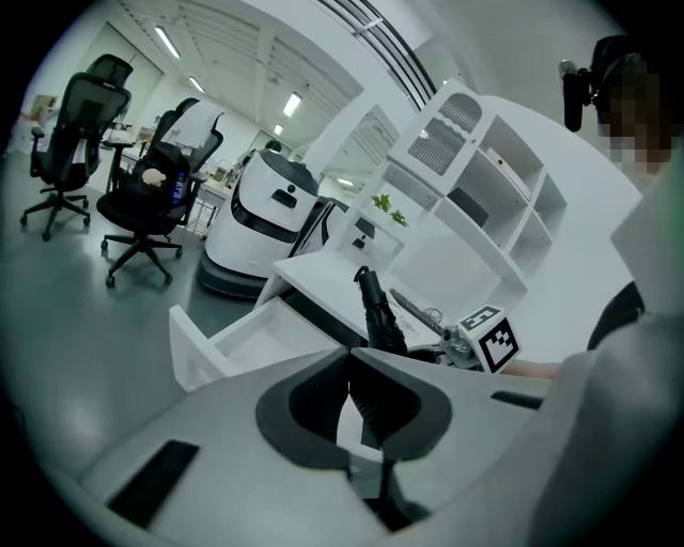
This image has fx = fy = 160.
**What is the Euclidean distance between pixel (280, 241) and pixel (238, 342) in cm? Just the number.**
86.3

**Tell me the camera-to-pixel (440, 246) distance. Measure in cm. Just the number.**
111.9

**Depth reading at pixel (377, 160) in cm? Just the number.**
320.1

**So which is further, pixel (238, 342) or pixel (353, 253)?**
pixel (353, 253)

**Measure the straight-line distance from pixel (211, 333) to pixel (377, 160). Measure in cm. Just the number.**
408.4

